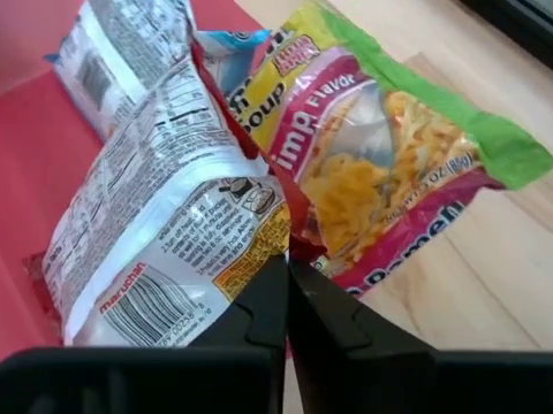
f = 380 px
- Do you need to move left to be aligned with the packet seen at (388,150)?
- no
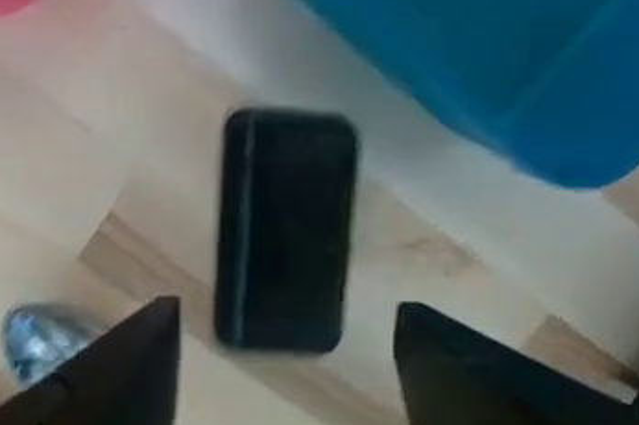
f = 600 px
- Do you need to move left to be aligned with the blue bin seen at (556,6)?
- no
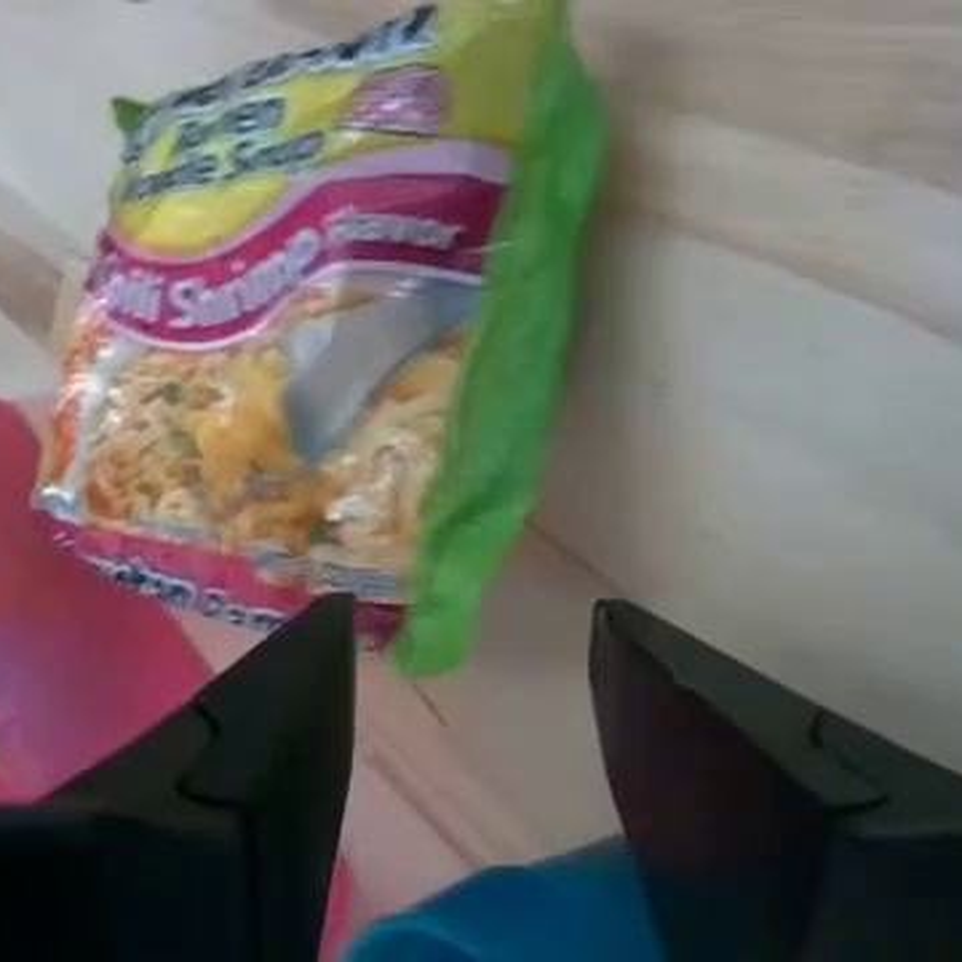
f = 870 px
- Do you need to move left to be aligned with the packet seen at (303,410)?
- yes
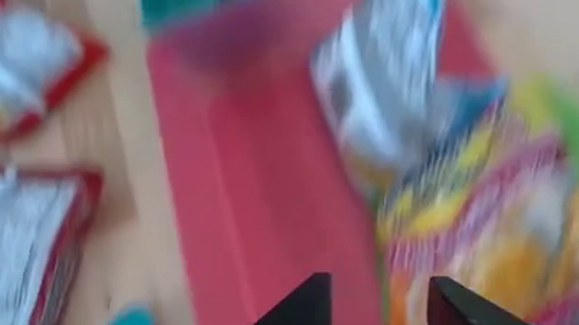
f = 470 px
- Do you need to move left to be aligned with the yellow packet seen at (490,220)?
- no
